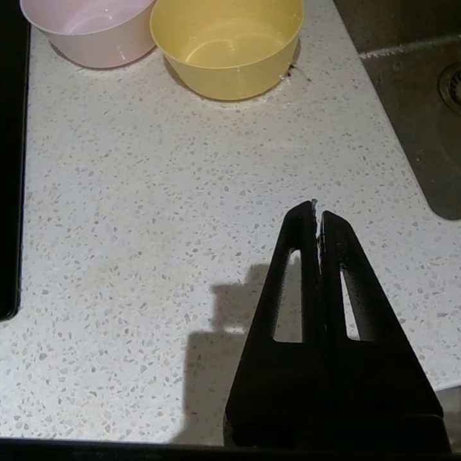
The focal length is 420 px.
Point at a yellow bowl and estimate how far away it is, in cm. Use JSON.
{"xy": [225, 39], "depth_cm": 37.7}
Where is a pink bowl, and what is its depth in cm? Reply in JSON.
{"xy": [114, 31], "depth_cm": 33.6}
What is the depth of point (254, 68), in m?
0.313
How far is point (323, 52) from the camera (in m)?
0.373
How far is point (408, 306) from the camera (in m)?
0.270
